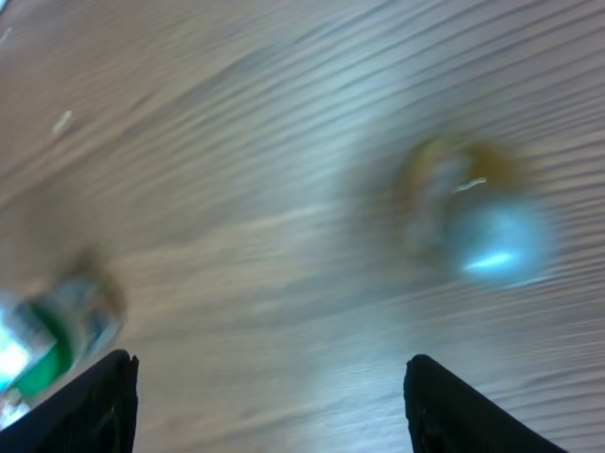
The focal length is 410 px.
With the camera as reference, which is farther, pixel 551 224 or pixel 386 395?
pixel 386 395

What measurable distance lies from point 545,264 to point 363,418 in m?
0.182

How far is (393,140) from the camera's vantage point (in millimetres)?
284

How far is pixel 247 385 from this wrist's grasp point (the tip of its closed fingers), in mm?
279

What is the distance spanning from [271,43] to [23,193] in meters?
0.257

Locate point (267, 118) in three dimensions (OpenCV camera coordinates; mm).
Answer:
(-26, -78, 296)

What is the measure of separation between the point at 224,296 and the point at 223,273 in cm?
2.0

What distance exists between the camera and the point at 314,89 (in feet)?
0.937

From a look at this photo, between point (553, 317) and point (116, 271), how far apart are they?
343 millimetres

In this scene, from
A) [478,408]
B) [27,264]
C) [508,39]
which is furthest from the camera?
[27,264]

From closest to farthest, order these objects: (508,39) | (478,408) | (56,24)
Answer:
(478,408) → (508,39) → (56,24)

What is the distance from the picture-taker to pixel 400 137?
283 mm

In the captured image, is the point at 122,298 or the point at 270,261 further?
the point at 122,298

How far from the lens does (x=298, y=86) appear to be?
28.7cm

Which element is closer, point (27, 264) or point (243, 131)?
point (243, 131)

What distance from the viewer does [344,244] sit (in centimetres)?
30.7

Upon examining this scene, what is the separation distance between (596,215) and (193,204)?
11.07 inches

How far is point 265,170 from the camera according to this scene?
30.5cm

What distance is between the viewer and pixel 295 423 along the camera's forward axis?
13.80 inches

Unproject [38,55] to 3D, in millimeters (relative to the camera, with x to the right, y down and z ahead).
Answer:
(-215, -139, 318)

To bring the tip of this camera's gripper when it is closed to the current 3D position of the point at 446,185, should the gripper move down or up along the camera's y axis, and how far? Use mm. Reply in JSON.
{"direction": "up", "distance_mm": 62}

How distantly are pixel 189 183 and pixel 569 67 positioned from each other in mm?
267

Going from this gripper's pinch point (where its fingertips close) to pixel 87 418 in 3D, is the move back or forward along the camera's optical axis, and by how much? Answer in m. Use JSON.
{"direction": "back", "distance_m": 0.026}

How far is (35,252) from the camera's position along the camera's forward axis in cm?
36.2

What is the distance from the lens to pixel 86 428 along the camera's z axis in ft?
0.227

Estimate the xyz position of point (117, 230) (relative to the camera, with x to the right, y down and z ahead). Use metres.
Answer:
(-0.158, 0.004, 0.340)

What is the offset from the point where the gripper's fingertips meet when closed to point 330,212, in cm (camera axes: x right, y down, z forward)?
(2.6, -4.5, 20.8)
